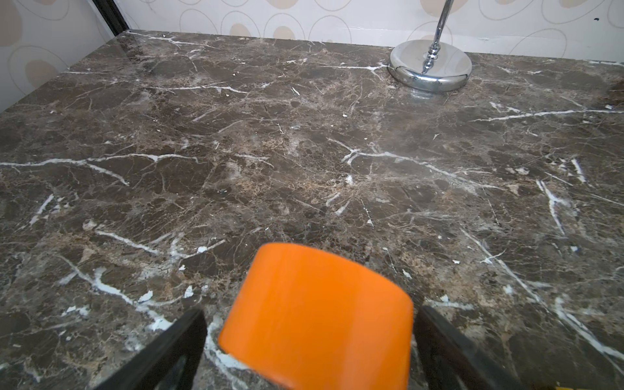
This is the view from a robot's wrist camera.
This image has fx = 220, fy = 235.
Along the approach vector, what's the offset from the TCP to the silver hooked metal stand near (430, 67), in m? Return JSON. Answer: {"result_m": 0.376}
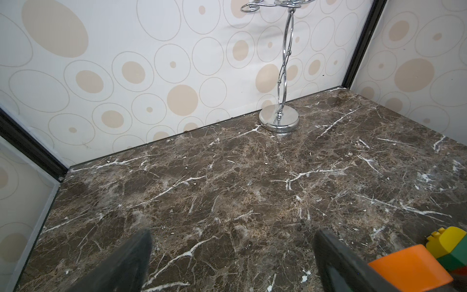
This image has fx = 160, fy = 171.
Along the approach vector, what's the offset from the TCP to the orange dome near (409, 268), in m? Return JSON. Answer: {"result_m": 0.036}
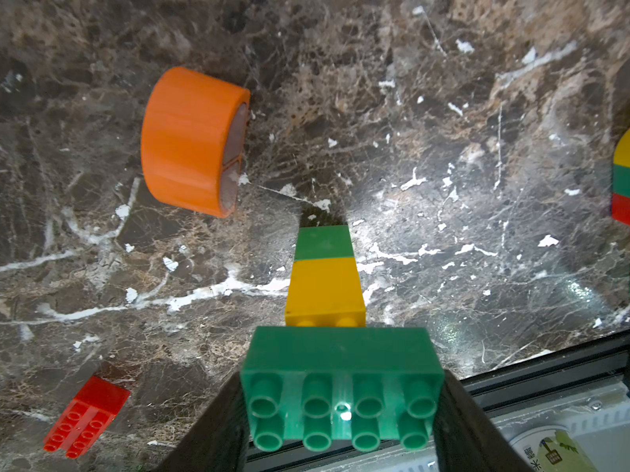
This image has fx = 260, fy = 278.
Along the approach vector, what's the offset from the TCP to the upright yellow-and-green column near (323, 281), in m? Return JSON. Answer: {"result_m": 0.036}
